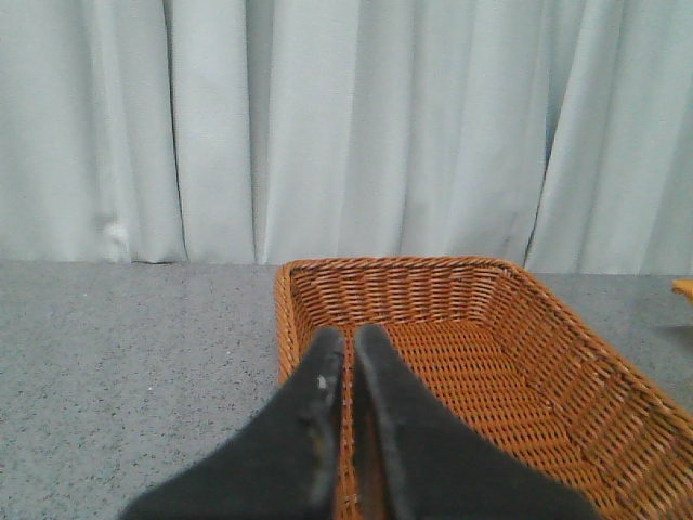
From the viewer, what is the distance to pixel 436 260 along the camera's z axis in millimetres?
529

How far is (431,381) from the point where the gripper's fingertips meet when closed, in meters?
0.334

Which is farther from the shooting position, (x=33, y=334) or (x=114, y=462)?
(x=33, y=334)

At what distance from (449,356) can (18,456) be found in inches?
12.91

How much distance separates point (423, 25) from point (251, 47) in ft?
0.634

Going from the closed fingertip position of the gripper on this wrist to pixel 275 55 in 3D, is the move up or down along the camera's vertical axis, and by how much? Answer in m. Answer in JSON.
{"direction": "up", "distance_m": 0.229}

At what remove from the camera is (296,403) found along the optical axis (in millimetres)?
77

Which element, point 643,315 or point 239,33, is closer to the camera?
point 239,33

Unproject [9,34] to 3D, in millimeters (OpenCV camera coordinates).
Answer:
(-340, -205, 541)

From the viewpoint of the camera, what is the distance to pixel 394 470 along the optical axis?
63 mm

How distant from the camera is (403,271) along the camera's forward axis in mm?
523

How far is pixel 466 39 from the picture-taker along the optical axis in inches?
23.18

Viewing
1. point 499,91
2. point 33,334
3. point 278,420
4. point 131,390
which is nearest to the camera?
point 278,420

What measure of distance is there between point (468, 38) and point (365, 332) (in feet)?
1.798

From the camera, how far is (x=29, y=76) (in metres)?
0.558

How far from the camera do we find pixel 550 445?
0.370 m

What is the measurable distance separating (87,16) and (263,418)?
0.587 metres

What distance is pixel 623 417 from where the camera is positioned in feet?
1.153

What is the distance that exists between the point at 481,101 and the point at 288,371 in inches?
15.59

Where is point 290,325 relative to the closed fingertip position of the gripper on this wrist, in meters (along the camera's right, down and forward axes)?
(-0.041, 0.031, 0.278)

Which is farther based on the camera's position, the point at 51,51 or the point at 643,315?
the point at 643,315

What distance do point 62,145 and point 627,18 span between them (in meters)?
0.658

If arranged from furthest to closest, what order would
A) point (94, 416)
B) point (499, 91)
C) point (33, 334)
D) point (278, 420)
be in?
point (499, 91)
point (33, 334)
point (94, 416)
point (278, 420)

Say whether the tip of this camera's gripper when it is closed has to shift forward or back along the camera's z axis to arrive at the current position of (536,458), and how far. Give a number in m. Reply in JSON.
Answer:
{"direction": "forward", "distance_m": 0.241}

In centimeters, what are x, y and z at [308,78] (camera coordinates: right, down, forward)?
(-4.3, -17.3, 58.0)

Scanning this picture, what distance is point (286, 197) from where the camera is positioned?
2.071ft

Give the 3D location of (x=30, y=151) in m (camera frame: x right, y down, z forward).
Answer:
(-0.345, -0.095, 0.588)
